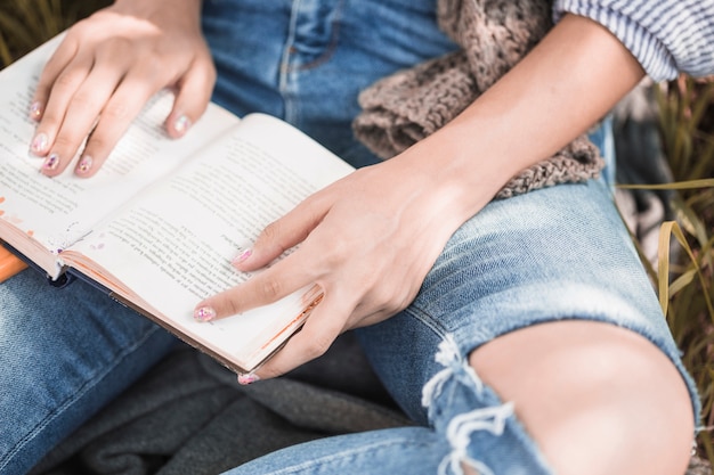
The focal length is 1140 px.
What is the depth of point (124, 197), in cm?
81.5
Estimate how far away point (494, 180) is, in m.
0.80
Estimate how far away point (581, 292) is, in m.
0.73
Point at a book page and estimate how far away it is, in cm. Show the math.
Position in the image: (214, 229)
Edge pixels: (146, 302), (301, 136)
Size in the image = √((301 - 146)² + (302 - 136)²) = 227 px
True size ≈ 15.5 cm
Distance from the camera = focal length · true size / size in the image = 1140 · 15.5 / 227 = 77.8 cm
